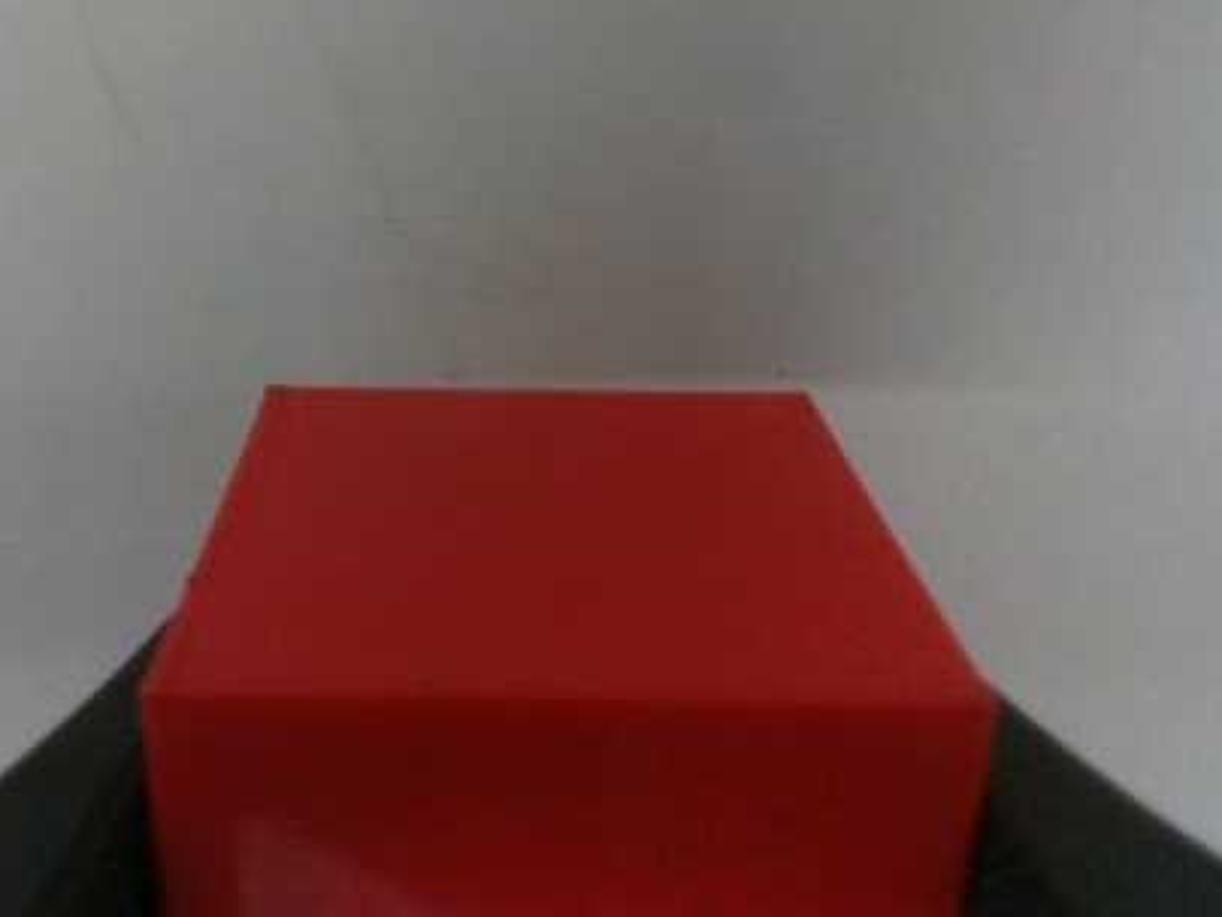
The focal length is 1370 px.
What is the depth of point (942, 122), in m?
0.16
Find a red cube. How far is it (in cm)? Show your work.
Pixel: (570, 646)
Edges: (158, 652), (963, 652)
Apparent span = 963 - 158 = 805 px
True span ≈ 5.5 cm
Depth = focal length × true span / apparent span = 1370 × 5.5 / 805 = 9.4 cm
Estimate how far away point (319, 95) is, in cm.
16.0
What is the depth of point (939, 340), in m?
0.17
